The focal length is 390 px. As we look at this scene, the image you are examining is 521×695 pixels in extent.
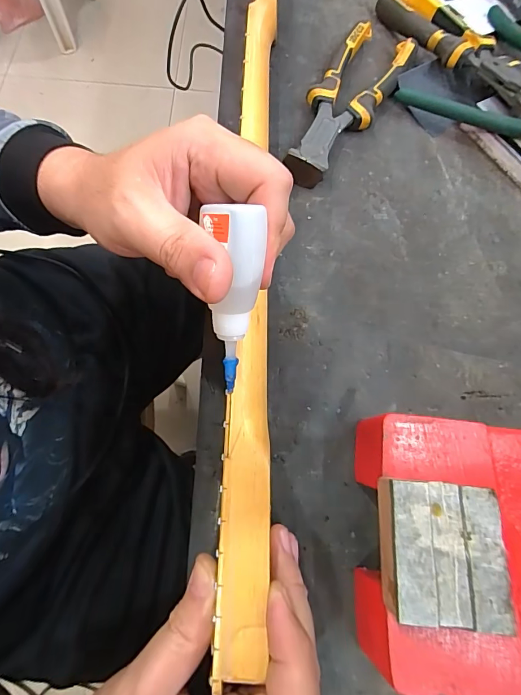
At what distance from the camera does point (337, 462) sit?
282 millimetres

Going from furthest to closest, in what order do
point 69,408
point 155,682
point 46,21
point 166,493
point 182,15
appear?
point 46,21 > point 182,15 > point 166,493 > point 69,408 > point 155,682

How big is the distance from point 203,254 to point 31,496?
271 mm

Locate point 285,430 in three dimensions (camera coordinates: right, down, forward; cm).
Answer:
(1.6, 5.3, 28.3)

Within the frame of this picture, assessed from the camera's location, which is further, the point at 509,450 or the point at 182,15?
the point at 182,15

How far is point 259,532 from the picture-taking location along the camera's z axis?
8.20 inches

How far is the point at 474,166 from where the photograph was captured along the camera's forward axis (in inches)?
14.04

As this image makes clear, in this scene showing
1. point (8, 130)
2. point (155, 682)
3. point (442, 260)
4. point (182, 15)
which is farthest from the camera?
point (182, 15)

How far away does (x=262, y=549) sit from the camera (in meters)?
0.21

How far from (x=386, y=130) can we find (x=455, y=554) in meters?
0.34

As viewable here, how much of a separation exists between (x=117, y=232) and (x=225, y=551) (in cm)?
16.3

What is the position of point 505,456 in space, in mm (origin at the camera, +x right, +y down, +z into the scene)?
(143, 60, 255)

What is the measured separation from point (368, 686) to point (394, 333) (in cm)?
21.0

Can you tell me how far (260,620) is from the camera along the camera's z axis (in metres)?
0.20

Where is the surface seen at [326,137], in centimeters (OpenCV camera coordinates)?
(5.8, -18.6, 32.1)

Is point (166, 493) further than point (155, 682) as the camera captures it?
Yes

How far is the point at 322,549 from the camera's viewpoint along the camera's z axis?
270mm

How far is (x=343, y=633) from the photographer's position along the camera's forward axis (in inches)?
10.25

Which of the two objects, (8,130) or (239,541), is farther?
(8,130)

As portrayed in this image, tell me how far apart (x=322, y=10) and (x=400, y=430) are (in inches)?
17.69

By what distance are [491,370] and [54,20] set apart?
176.0cm

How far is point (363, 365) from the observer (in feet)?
0.98

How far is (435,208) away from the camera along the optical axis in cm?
34.1
